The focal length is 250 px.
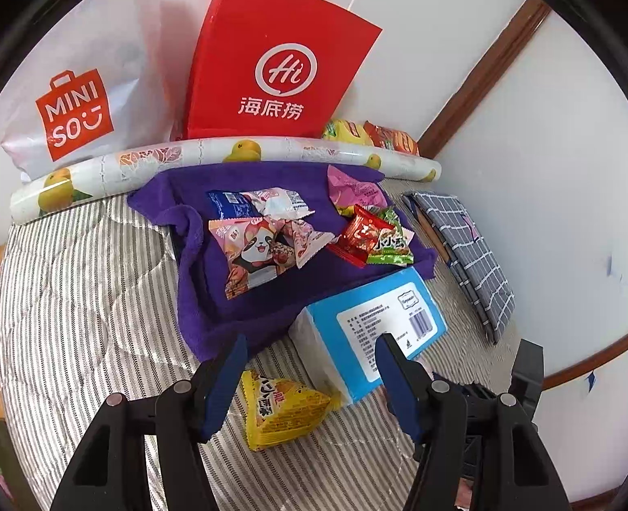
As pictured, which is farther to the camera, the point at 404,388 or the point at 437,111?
the point at 437,111

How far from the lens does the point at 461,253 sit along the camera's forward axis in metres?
0.404

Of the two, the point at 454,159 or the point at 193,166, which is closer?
the point at 193,166

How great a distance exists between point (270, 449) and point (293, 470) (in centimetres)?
3.0

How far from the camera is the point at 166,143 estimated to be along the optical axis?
23.6 centimetres

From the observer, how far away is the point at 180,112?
0.285 m

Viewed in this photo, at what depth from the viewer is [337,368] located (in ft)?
0.573

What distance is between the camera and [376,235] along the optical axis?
29.4 centimetres

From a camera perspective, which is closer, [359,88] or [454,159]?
[359,88]

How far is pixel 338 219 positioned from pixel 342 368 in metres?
0.228

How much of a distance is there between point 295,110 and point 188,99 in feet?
0.520

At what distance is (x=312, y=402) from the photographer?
155 millimetres

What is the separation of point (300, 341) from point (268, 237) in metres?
0.096

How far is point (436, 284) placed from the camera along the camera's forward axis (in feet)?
1.256

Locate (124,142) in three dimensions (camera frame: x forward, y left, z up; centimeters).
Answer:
(20.5, 21.9, 13.7)

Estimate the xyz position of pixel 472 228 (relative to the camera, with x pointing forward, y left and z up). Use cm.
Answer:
(52.9, -39.3, 7.3)

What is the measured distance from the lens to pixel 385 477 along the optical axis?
17.5 centimetres
